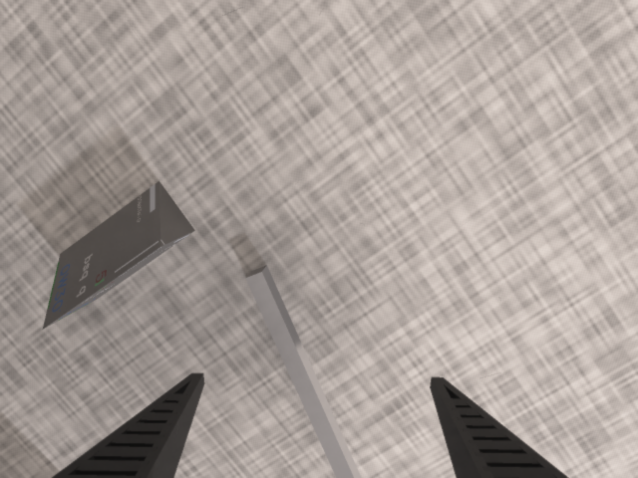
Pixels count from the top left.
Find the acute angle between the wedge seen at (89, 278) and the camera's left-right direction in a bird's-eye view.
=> 34°
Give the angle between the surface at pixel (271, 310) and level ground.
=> 1°
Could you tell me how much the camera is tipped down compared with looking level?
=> 78°
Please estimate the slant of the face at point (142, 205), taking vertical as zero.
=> 38°
